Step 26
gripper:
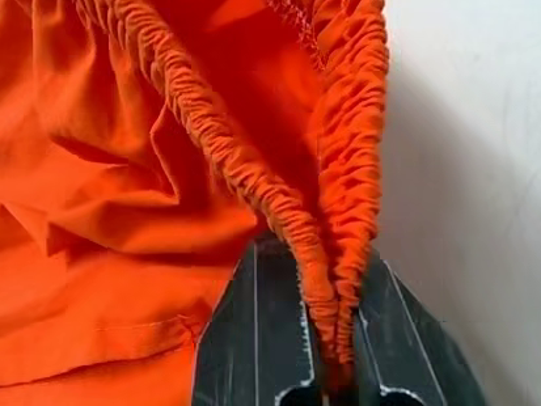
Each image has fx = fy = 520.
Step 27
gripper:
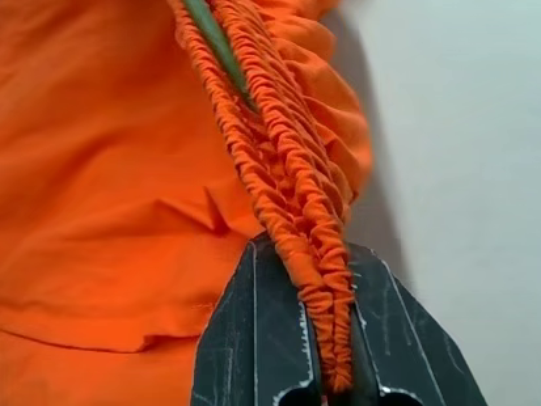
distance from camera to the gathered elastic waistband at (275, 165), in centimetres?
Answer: ~8.1 centimeters
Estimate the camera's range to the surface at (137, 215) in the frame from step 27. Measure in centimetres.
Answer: ~20.7 centimeters
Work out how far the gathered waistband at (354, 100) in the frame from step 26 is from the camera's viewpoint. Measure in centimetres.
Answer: ~7.5 centimeters
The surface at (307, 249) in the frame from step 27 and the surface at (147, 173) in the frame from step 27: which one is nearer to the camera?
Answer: the surface at (307, 249) in the frame from step 27
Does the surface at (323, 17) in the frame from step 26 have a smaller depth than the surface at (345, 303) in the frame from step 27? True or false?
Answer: false
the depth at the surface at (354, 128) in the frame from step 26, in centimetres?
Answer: ~7.3 centimeters
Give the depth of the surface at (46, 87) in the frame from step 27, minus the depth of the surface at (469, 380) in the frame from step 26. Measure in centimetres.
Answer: 19.4 centimeters
